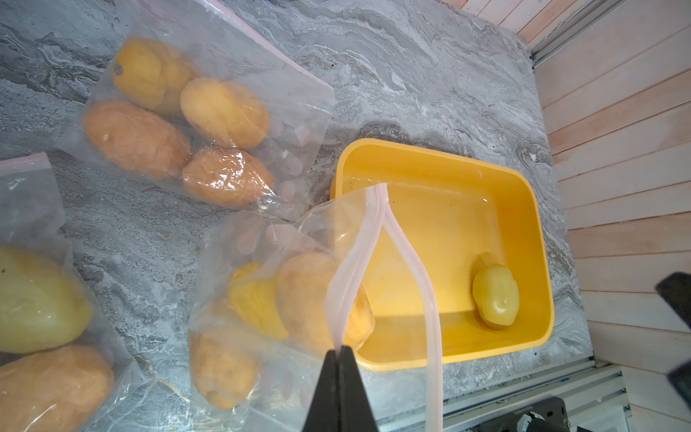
**Question:** Looking at the picture, what's the actual width of the pale smooth potato at (133, 137)? Give it in mm.
**Answer:** 56

**Question:** How long would a straight line from the yellow tray at (464, 204) to the pale smooth potato at (133, 137) be? Give it in mm.
**Answer:** 455

**Question:** Which is nearer to us in this shot, the pale smooth potato at (133, 137) or the yellow tray at (464, 204)?
**Answer:** pale smooth potato

